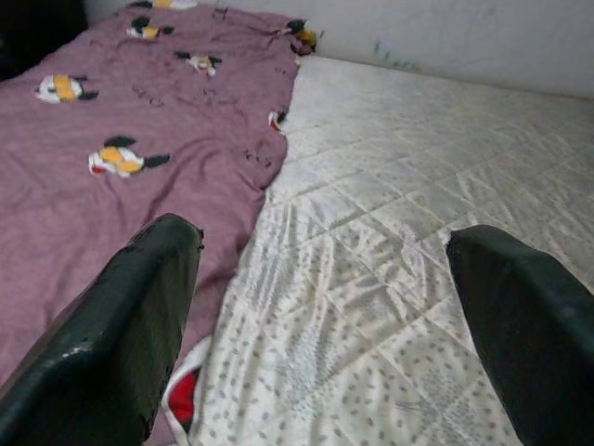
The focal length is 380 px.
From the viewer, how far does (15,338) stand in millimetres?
392

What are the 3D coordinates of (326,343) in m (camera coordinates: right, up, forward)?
(0.034, -0.148, 0.454)

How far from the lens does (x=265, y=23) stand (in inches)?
46.09

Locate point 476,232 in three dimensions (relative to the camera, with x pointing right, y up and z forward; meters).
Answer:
(0.044, -0.003, 0.093)

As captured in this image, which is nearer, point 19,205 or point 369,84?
point 19,205

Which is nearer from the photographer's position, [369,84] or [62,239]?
[62,239]

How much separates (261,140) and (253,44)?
51.7 centimetres

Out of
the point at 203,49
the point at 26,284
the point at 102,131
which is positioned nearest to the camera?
the point at 26,284

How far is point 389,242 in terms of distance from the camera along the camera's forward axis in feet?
1.985

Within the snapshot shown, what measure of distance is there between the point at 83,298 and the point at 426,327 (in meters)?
0.488

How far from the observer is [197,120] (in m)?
0.780

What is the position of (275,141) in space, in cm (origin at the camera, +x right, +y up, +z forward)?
(-4.5, 15.6, 76.4)

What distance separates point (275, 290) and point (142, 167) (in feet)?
1.072

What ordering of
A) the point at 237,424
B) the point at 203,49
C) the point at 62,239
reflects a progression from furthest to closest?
the point at 203,49
the point at 62,239
the point at 237,424

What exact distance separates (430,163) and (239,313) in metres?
0.539

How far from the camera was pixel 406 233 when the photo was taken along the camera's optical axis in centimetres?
62.4

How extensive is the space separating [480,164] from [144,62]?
2.745 feet

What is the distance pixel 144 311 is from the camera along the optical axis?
6.4 cm

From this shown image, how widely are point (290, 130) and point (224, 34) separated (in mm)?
485

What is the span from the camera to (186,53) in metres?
1.005

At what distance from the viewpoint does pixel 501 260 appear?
0.077m

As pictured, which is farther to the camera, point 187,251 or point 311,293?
point 311,293

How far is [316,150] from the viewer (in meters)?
0.790
